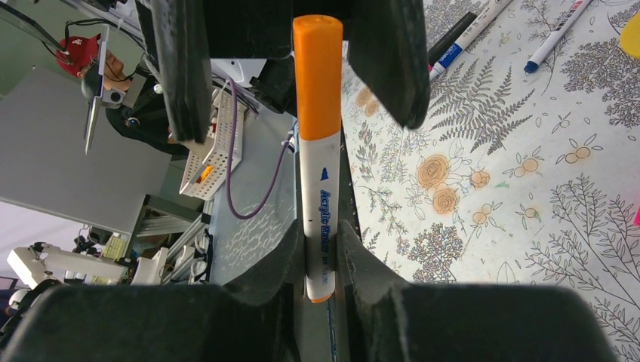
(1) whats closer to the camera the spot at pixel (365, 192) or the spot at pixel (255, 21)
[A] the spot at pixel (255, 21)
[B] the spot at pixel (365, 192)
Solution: [A]
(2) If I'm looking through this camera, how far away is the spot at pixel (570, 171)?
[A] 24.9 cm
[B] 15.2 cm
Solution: [A]
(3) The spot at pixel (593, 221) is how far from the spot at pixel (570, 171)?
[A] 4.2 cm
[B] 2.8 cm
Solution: [A]
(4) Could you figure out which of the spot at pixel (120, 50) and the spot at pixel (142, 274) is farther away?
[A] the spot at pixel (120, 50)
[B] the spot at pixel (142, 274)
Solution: [B]
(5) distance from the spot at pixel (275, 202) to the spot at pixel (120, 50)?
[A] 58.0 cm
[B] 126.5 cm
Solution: [A]
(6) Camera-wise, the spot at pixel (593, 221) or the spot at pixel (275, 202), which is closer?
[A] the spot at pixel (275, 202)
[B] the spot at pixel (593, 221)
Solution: [B]
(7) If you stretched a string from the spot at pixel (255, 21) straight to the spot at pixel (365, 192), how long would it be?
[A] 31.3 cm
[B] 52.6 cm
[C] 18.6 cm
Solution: [A]
